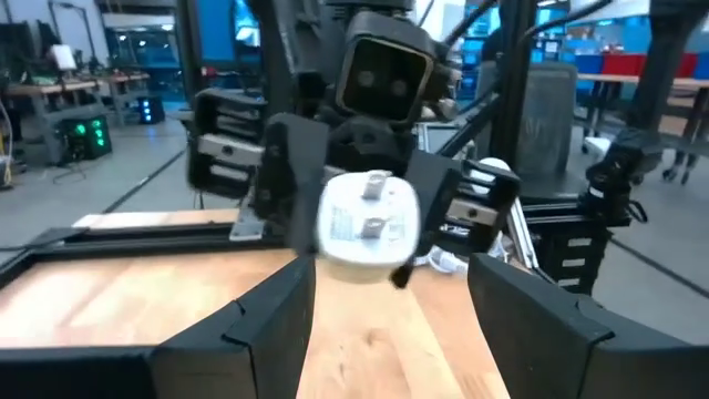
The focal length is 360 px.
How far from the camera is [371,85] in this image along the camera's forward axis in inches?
7.85

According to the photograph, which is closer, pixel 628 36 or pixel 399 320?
pixel 399 320

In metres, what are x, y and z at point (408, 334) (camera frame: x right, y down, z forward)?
(0.057, 0.146, 0.399)

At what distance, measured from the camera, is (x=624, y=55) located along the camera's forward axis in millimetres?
3232

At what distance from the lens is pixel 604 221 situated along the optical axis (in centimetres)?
65.6

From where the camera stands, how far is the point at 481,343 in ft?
1.26

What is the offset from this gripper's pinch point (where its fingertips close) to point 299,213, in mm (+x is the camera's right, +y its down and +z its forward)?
(-33, -15, 34)

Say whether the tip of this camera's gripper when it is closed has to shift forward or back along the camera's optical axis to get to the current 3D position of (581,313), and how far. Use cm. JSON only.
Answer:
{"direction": "back", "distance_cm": 4.2}

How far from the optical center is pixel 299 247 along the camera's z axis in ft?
0.44

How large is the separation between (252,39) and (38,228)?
2496mm

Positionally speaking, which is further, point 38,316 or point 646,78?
point 646,78

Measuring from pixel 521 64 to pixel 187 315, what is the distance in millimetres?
568

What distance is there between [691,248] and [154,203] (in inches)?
148.82

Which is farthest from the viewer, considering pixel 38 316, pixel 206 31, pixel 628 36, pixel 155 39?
pixel 155 39

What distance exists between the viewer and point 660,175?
366.0 centimetres

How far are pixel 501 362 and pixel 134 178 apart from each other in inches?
155.87

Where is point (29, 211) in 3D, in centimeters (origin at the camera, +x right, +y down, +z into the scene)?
(-250.1, 6.0, 271.0)

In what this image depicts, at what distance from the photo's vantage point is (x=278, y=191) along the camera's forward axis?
0.611 ft

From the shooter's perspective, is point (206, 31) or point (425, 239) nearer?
point (425, 239)

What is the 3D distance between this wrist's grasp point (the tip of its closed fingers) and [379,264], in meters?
0.004

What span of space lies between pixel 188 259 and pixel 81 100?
495.5 centimetres

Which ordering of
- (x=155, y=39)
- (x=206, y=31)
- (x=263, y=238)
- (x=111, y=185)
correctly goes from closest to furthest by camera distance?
1. (x=263, y=238)
2. (x=206, y=31)
3. (x=111, y=185)
4. (x=155, y=39)

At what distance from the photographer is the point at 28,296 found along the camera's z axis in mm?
451

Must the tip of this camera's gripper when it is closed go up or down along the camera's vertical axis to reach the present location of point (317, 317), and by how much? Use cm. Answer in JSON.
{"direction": "down", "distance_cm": 11.6}

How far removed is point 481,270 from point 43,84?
487.8 centimetres

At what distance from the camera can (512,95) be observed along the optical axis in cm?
54.6

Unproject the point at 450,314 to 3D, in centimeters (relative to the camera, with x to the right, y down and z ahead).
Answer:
(11.1, 13.3, 43.0)
